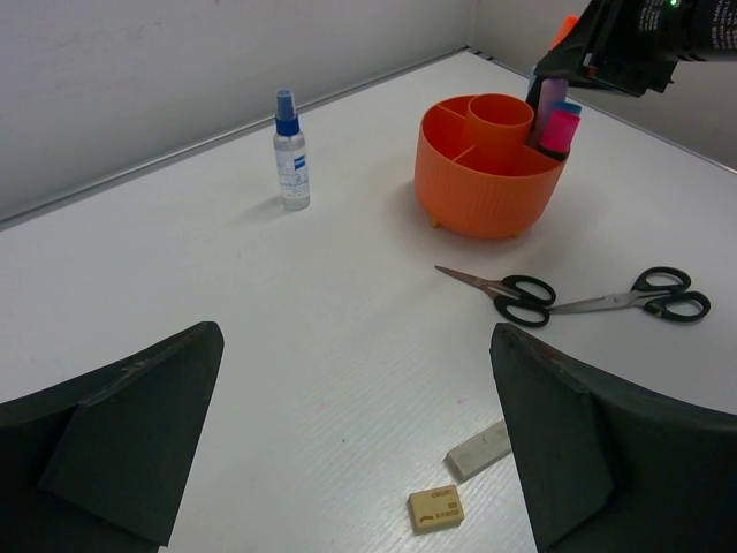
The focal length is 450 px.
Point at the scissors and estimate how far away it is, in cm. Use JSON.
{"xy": [504, 293], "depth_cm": 42.7}
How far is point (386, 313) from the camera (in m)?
0.409
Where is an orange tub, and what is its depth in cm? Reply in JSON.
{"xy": [485, 184], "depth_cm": 40.8}
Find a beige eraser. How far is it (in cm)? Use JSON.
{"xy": [435, 509], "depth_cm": 29.2}
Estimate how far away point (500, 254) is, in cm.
46.3
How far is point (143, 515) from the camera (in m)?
0.100
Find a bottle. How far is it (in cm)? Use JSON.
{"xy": [290, 149], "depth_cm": 43.8}
